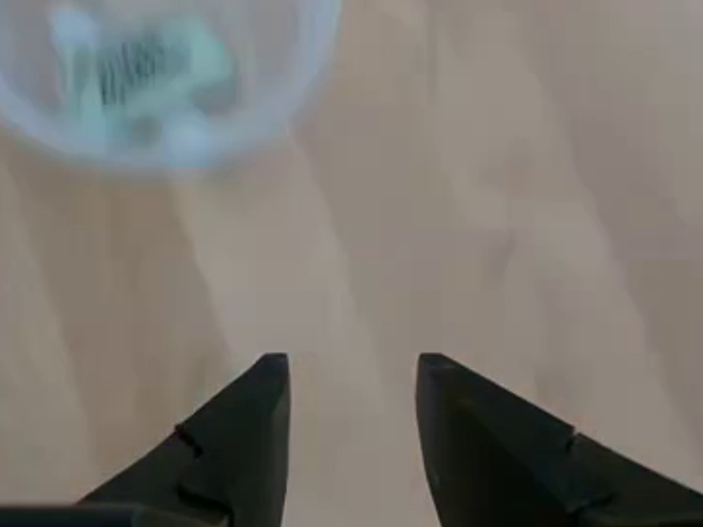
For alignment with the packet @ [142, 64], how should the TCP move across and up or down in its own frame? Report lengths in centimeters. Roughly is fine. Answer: It's 6cm to the left and 5cm up.
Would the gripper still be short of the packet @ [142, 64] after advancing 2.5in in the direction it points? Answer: yes
